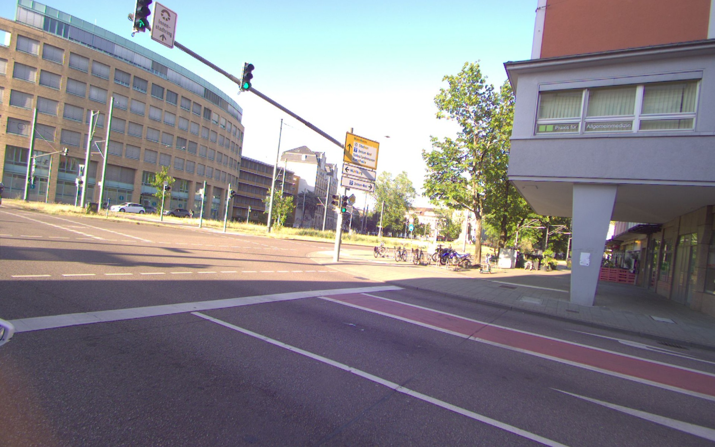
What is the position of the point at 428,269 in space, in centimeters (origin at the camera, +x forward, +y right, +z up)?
(2151, 403, -200)

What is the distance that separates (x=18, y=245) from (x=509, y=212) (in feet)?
112

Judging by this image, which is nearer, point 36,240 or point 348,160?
point 36,240

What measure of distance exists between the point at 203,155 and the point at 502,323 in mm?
74395

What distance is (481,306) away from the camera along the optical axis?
10856mm

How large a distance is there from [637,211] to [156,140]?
6715 centimetres

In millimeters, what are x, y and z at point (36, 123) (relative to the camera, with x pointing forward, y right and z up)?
(49845, -43770, 14385)

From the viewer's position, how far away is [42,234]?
39.9ft

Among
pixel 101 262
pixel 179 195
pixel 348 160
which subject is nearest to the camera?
pixel 101 262

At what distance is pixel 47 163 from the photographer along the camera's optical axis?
182ft

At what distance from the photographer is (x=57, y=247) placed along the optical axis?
386 inches

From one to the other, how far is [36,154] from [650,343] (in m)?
67.6

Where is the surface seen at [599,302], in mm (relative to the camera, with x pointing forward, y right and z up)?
(13880, 9085, -2493)

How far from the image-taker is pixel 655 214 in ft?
57.6

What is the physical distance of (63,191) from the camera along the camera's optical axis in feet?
174

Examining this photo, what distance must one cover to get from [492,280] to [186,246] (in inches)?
572

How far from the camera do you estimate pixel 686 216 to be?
54.8 feet

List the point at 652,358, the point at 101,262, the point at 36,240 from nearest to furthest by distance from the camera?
the point at 652,358
the point at 101,262
the point at 36,240

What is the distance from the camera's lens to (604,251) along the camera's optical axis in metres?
12.3

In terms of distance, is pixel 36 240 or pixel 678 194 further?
pixel 678 194

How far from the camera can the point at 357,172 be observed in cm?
1770

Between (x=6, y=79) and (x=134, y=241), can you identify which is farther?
(x=6, y=79)

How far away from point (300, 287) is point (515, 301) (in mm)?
6899
